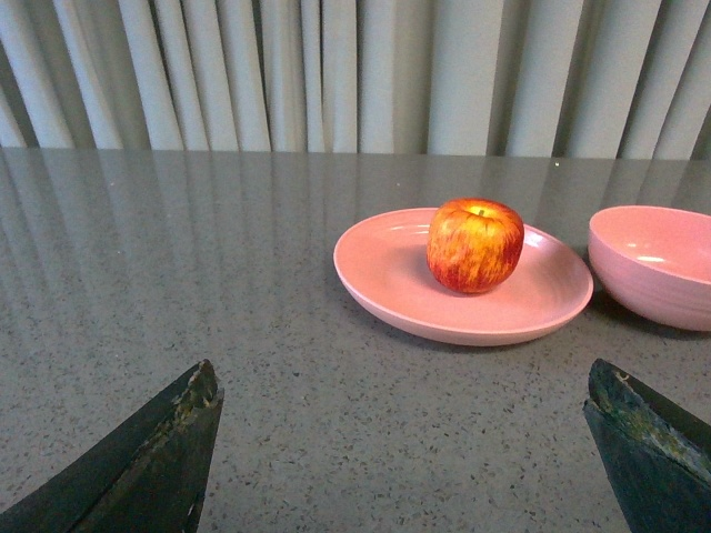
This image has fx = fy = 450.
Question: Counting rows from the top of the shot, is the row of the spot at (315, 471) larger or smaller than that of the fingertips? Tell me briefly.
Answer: The row number is larger for the spot at (315, 471).

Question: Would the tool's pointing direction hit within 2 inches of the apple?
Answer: no

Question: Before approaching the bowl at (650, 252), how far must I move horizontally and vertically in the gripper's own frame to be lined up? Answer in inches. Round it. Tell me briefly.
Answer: Move the gripper 10 inches right and 4 inches down.

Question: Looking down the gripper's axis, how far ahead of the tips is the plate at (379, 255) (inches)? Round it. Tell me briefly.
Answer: 10 inches more.

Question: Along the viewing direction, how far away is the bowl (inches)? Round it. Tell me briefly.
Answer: Its depth is about 15 inches.

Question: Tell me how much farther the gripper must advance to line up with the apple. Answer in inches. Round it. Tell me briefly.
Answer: 8 inches forward.

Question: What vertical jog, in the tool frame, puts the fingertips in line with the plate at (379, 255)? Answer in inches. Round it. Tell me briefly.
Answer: Shift 4 inches down.

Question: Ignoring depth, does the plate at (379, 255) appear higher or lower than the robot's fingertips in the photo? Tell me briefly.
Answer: The plate at (379, 255) is higher in the photo.

